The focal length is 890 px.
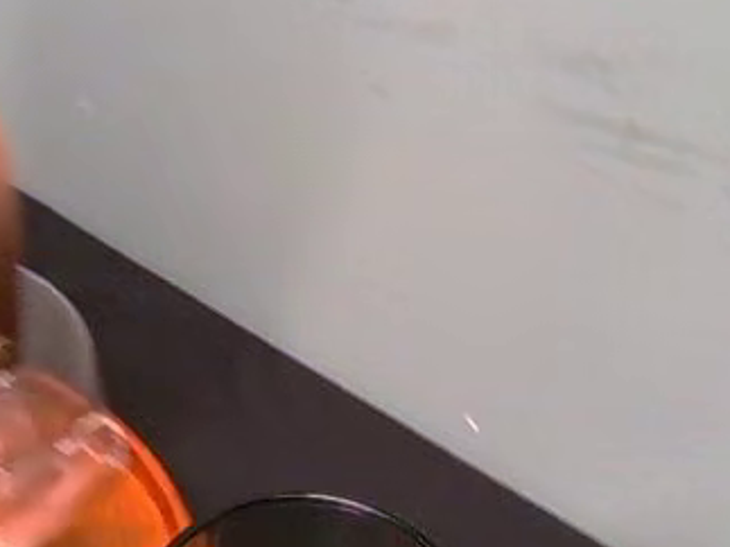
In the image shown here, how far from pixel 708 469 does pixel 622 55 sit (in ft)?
0.528

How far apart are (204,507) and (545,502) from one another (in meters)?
0.155

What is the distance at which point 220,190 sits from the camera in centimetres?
47.8

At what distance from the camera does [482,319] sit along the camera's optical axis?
40.0 cm

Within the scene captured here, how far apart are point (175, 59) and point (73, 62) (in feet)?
0.297

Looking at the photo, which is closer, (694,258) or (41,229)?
(694,258)

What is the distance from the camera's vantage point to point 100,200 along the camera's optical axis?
1.782 ft

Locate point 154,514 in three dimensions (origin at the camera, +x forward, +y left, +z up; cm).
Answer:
(33.5, 8.2, -9.4)

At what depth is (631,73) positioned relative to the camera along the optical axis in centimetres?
33.9

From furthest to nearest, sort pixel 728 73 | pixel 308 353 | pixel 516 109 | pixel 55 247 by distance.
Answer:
pixel 55 247 → pixel 308 353 → pixel 516 109 → pixel 728 73

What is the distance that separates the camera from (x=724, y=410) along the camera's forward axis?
34.7 cm

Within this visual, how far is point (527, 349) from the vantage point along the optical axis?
39.0cm

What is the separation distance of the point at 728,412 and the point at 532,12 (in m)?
0.169

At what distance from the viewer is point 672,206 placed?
0.341 meters

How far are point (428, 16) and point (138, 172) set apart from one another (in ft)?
0.692

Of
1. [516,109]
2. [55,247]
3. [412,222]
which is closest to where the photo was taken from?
[516,109]

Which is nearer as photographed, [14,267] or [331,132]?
[14,267]

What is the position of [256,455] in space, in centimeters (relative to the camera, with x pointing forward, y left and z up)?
(38.7, 4.8, -8.1)

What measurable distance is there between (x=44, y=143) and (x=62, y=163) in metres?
0.021

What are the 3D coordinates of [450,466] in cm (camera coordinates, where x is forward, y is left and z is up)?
(40.5, -3.9, -8.8)

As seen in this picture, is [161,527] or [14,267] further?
[161,527]

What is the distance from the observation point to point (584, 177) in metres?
0.358

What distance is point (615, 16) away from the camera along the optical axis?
338mm
